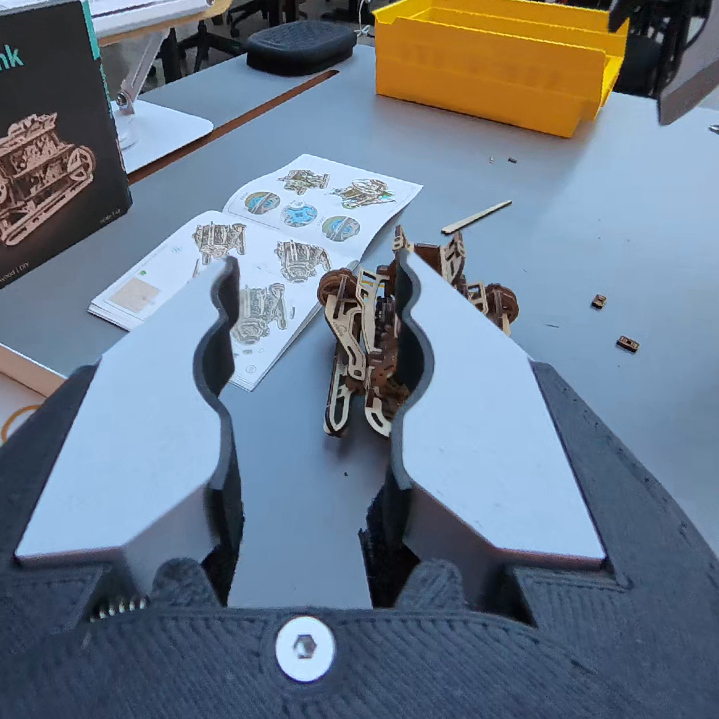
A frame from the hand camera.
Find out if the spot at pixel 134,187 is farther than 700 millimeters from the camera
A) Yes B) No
B)
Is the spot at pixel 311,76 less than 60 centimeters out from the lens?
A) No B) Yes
A)
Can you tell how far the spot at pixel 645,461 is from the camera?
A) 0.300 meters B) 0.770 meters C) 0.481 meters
A)
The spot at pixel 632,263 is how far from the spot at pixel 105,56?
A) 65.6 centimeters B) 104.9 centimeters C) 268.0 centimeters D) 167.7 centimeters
D)
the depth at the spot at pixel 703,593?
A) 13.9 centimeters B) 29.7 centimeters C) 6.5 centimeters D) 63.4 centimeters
C)
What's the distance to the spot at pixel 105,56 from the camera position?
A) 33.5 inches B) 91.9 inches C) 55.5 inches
C)
